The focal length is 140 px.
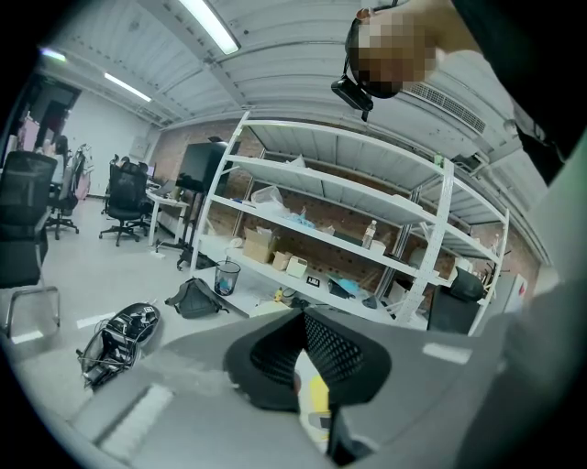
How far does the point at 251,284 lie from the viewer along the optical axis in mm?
1489

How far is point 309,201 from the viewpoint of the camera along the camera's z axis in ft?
5.150

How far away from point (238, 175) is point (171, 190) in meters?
1.239

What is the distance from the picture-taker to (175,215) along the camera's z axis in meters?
2.083

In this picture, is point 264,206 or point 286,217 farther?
point 264,206

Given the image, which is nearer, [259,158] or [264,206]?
[264,206]

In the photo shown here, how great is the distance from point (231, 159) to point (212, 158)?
567 mm

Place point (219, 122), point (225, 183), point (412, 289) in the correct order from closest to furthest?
point (412, 289)
point (225, 183)
point (219, 122)

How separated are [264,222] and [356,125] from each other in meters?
1.684

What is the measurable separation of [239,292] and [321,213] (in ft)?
3.985

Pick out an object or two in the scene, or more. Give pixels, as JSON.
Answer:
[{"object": "dark bag", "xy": [119, 334]}]

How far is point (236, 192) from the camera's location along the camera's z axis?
1.812 metres

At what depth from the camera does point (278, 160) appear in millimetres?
1622

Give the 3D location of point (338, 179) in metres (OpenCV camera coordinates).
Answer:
(0.290, -0.401, 0.893)

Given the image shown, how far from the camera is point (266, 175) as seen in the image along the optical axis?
1.391 m

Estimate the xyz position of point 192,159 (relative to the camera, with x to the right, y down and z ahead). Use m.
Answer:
(-1.481, -1.101, 1.514)

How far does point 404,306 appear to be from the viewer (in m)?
0.791

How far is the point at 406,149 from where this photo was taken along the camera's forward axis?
127.6cm
